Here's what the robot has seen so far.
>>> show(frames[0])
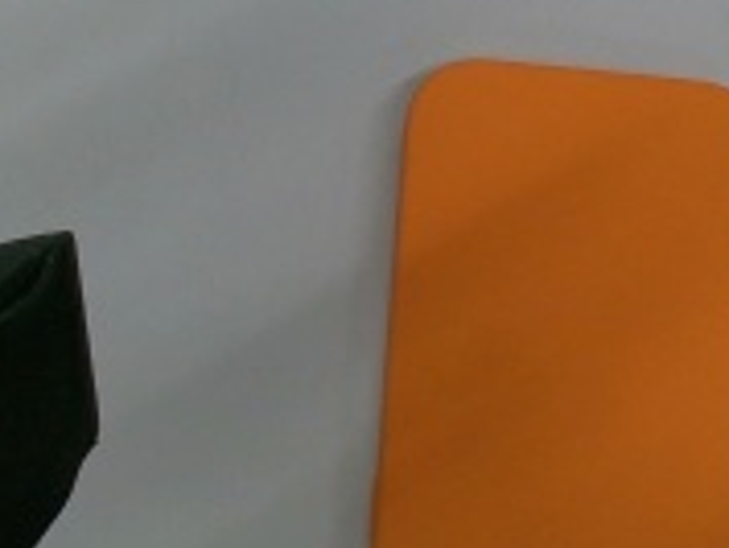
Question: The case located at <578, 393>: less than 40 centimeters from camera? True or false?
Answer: true

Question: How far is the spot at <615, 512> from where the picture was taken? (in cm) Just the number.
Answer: 16.5

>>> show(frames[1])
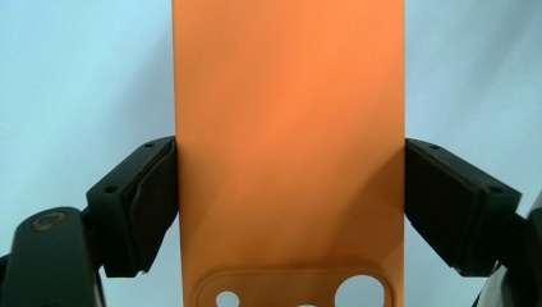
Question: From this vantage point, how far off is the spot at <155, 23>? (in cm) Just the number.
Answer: 18.1

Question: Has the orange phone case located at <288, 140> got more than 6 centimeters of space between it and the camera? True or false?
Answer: true

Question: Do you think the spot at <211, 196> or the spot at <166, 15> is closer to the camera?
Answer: spot at <211, 196>

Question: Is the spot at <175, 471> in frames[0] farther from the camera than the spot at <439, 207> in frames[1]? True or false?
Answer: true

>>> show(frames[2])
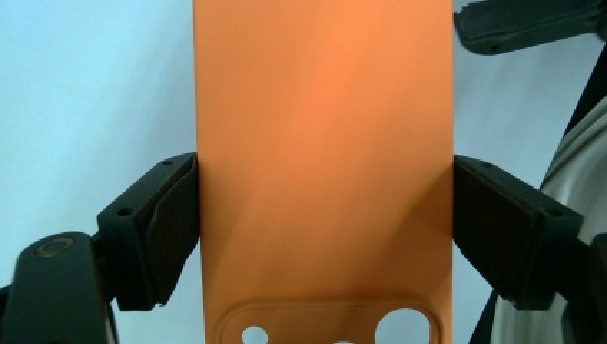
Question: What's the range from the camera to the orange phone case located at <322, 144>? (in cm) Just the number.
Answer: 8.3

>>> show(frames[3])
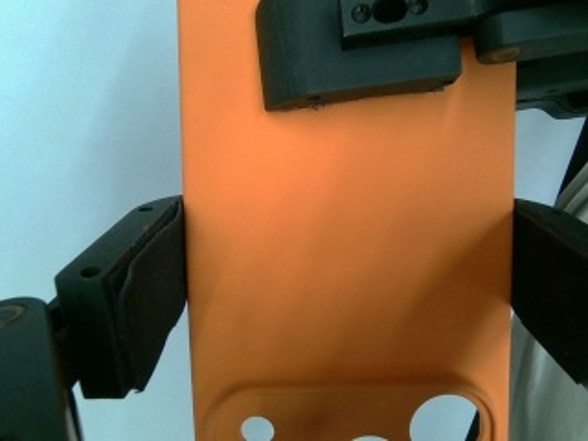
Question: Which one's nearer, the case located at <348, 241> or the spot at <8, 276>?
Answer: case located at <348, 241>

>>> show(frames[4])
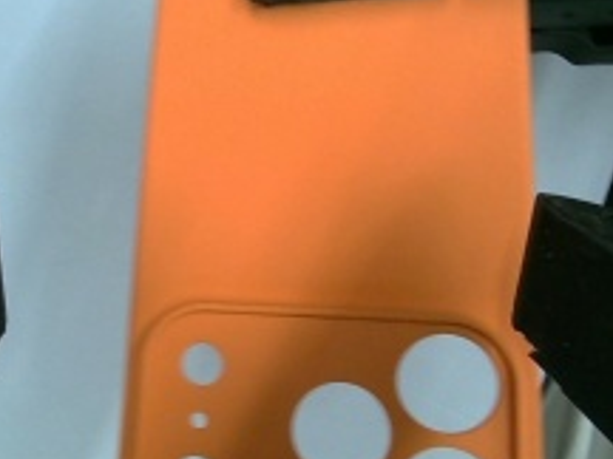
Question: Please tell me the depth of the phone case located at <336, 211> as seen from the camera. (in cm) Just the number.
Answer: 11.5

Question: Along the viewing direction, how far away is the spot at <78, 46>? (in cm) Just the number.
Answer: 21.0

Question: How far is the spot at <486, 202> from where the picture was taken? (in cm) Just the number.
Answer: 11.5

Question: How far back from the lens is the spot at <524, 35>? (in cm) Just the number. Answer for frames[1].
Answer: 19.6

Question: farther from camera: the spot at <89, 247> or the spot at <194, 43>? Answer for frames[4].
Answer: spot at <89, 247>

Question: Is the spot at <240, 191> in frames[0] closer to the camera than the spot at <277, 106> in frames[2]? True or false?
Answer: false

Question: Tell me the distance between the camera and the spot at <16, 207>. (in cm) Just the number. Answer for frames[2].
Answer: 18.4

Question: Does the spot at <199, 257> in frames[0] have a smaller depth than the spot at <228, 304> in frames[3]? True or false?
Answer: false

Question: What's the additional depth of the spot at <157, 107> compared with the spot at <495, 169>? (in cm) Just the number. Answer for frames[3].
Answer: 9.9

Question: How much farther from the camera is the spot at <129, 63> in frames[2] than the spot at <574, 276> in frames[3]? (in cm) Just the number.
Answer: 12.2

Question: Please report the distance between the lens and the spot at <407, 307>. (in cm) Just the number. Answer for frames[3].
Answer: 8.4

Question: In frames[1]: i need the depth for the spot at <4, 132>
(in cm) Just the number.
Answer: 17.6

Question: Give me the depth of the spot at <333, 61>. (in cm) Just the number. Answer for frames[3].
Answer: 7.8

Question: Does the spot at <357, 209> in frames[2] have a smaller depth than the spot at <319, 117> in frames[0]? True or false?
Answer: true

